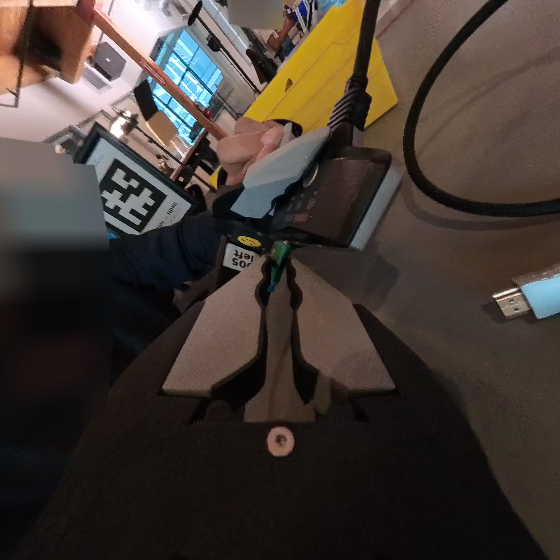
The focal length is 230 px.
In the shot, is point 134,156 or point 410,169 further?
point 134,156

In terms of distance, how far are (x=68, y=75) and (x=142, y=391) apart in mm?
6585

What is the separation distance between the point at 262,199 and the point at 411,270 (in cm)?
11.8

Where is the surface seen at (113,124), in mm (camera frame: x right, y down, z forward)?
(-1215, -1132, 1712)

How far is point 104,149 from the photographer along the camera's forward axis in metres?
0.614

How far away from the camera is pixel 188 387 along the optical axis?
0.064 meters

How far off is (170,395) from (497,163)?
0.235 metres

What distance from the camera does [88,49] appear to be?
157.13 inches

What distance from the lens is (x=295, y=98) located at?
0.940 feet

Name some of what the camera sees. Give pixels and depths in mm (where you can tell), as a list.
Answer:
- light blue plug (530, 298): 108 mm
- framed marker sign (133, 197): 684 mm
- switch (348, 200): 97 mm
- thick black braided cable (415, 173)

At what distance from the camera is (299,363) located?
0.236ft

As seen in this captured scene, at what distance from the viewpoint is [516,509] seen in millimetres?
91

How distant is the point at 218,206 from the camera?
0.193 m

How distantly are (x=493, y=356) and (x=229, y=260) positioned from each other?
0.691 feet

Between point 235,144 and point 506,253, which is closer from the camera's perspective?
point 506,253

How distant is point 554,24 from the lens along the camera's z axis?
185mm

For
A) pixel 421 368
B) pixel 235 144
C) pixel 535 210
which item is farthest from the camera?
pixel 235 144

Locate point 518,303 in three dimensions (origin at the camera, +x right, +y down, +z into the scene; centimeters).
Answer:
(11.4, 1.1, 11.3)
